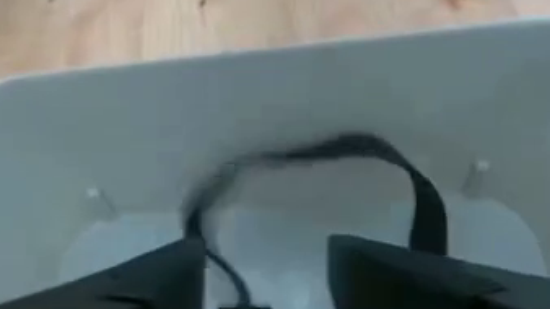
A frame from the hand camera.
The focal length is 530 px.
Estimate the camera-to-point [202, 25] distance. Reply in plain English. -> 0.285 metres, roughly.
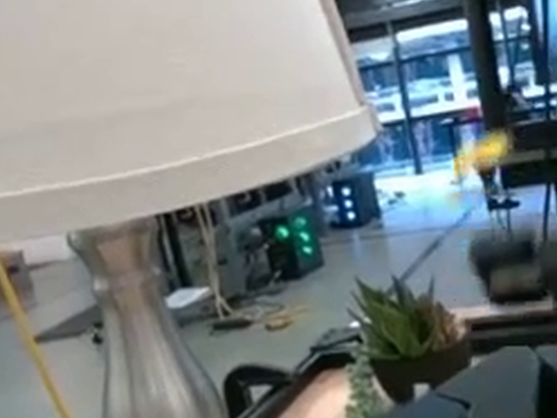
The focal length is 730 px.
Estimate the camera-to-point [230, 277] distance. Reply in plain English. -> 4.431 metres, roughly.
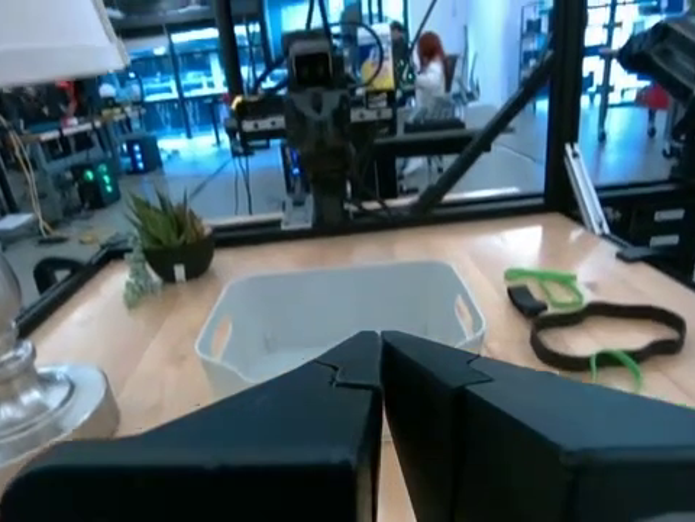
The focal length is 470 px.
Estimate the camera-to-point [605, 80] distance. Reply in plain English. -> 4.018 metres, roughly.
